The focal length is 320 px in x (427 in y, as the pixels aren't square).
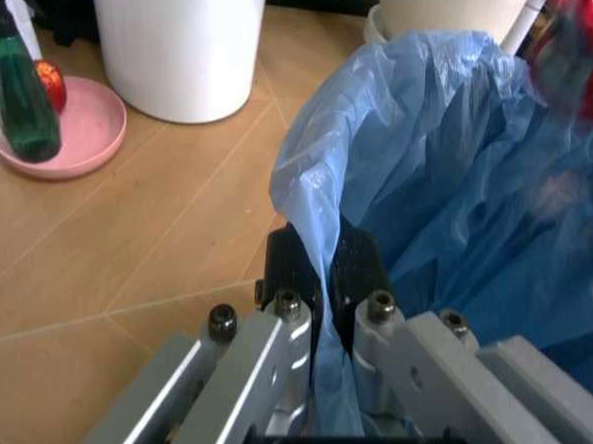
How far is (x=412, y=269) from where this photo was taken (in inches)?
8.55

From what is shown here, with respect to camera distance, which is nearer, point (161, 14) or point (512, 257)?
point (512, 257)

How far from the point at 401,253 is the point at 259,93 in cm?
69.9

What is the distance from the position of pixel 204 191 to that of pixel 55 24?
1.649ft

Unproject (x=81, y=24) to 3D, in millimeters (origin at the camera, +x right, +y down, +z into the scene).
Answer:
(-517, -356, 752)

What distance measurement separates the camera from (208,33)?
1.973ft

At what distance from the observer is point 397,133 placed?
0.157 meters

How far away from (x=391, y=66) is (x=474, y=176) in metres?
0.082

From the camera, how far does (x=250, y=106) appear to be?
0.801 metres

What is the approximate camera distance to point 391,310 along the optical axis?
0.089 meters

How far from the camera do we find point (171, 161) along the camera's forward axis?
635 mm

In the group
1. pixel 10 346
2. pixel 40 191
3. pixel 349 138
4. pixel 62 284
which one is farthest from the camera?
pixel 40 191

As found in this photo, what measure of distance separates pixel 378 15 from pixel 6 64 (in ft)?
3.080

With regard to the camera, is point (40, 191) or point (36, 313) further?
point (40, 191)

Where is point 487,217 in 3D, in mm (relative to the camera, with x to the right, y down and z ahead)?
(117, -2, 198)

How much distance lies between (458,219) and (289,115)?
66.6cm

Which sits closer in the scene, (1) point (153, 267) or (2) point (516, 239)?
(2) point (516, 239)

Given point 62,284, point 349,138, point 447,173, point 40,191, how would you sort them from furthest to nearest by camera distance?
1. point 40,191
2. point 62,284
3. point 447,173
4. point 349,138

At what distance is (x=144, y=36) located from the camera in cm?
58.7

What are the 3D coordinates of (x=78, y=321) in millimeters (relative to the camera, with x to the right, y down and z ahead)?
(-304, 104, 437)

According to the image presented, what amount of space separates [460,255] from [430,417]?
6.17 inches

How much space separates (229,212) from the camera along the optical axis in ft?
1.995

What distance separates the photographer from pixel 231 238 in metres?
0.579
